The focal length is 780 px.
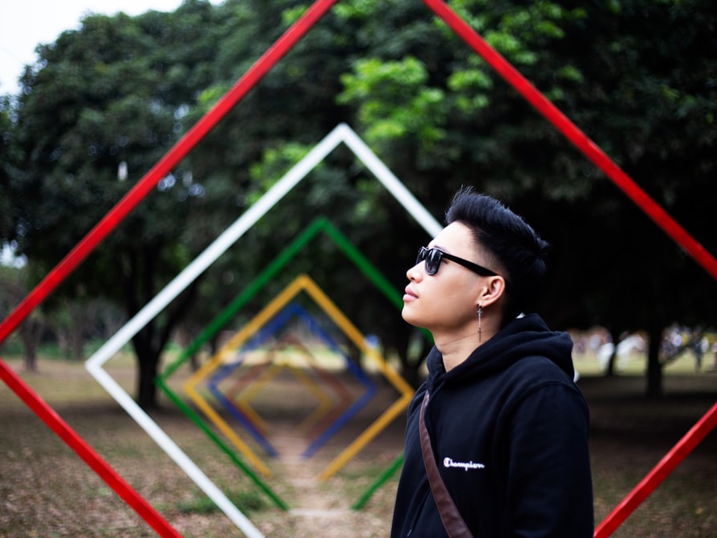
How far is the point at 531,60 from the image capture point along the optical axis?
30.4ft

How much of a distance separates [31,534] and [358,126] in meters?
9.83

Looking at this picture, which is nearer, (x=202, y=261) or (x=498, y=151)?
(x=202, y=261)

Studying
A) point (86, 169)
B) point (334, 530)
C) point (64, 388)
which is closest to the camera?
point (64, 388)

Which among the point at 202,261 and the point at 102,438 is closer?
the point at 202,261

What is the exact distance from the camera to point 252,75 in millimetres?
4368

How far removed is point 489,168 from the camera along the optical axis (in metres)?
10.4

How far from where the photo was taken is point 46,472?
15.4 ft

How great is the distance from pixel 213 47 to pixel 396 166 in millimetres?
6503

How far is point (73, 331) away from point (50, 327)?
6.05ft

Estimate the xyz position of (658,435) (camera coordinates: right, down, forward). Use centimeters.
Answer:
(376, 208, 979)

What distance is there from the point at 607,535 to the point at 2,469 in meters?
3.22

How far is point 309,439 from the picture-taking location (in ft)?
55.3

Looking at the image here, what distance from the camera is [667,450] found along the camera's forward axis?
8882 mm

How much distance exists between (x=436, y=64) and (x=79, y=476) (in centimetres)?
824

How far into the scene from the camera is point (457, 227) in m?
2.40

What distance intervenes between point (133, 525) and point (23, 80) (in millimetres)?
3027

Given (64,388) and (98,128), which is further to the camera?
(98,128)

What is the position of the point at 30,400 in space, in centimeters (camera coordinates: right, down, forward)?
(-167, 67, 392)

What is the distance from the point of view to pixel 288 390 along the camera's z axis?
32.0 meters

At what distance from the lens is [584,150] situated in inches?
172

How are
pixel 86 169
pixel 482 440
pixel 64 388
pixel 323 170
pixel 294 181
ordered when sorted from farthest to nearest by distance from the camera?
pixel 323 170 > pixel 86 169 > pixel 64 388 > pixel 294 181 > pixel 482 440

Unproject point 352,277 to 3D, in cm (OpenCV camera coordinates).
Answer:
(-15, 19, 1850)
